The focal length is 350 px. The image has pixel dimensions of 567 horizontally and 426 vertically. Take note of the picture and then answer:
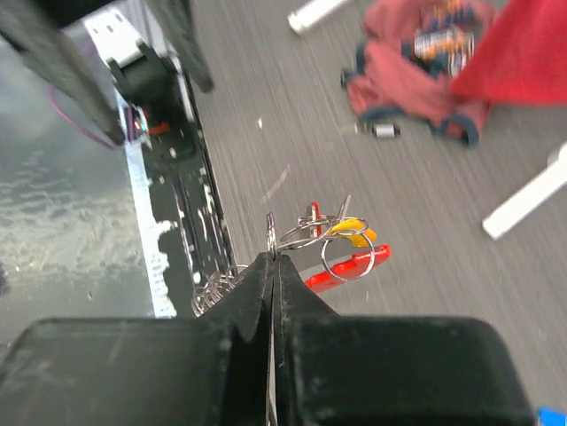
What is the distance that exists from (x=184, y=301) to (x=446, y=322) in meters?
0.529

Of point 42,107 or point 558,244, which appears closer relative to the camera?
point 558,244

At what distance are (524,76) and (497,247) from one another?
24.1 centimetres

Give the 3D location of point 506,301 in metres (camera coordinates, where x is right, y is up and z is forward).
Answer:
(0.330, -0.122, 0.499)

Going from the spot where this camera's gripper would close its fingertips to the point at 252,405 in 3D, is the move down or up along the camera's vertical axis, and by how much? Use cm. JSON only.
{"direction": "down", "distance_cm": 2.0}

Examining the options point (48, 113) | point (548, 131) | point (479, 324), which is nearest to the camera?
point (479, 324)

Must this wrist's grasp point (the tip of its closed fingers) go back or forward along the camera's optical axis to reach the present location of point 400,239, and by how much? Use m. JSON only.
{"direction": "forward", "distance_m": 0.384}

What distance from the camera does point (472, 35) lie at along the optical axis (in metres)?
0.562

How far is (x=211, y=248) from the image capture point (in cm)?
54.6

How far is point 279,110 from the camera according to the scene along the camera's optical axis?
60.7 centimetres

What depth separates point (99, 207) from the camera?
575 millimetres

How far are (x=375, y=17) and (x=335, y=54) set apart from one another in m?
0.087

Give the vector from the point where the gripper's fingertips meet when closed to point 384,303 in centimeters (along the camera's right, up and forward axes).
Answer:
(15.7, -10.9, 36.0)

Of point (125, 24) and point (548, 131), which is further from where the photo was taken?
point (548, 131)

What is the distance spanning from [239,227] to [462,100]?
0.393m

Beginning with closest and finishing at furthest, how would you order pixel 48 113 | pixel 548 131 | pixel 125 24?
pixel 125 24, pixel 548 131, pixel 48 113

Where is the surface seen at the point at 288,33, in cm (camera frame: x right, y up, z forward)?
(1.8, 34.5, 65.0)

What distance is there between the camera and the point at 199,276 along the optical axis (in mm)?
535

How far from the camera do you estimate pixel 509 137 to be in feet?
1.860

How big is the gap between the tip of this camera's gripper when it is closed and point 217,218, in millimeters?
422

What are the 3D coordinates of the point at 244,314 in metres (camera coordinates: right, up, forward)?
(-0.008, -0.022, 0.080)

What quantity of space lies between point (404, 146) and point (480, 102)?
0.123 m

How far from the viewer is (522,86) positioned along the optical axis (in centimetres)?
43.1

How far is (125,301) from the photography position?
1.740 ft

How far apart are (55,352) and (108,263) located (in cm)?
57.6

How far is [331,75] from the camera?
61.9 centimetres

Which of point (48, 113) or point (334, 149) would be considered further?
point (48, 113)
